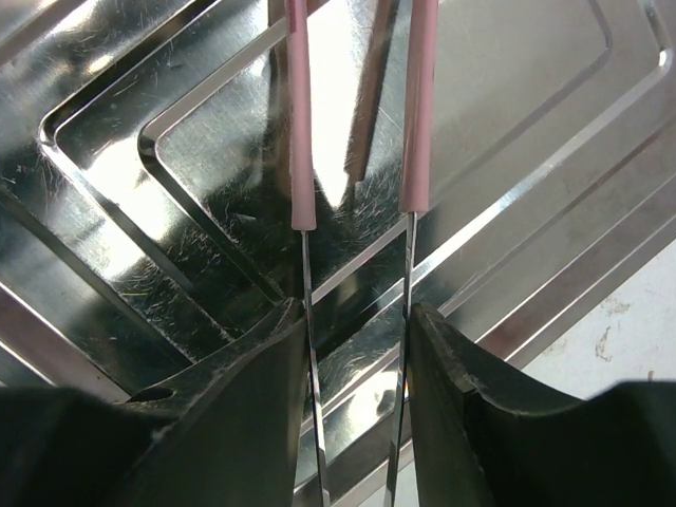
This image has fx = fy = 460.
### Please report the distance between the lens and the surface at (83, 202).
roughly 16.5 centimetres

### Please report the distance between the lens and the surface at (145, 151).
roughly 16.4 centimetres

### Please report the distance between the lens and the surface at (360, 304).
roughly 19.3 centimetres

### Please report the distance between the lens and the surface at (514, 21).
roughly 17.5 centimetres

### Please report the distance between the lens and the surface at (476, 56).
roughly 17.6 centimetres

